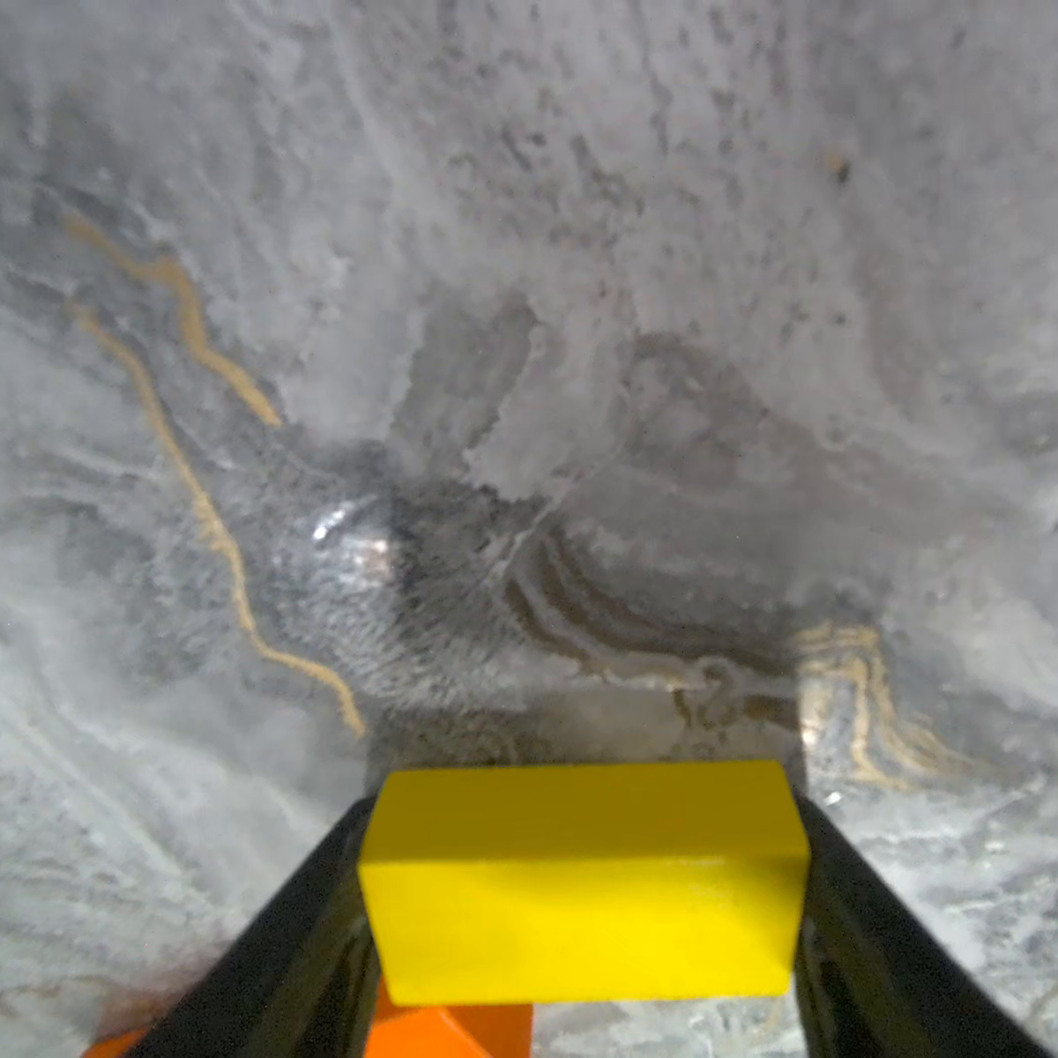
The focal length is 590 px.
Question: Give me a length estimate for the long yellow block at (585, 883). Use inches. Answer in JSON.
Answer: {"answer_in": 2.3}

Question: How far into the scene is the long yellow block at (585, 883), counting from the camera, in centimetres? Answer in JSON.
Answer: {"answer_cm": 7.9}

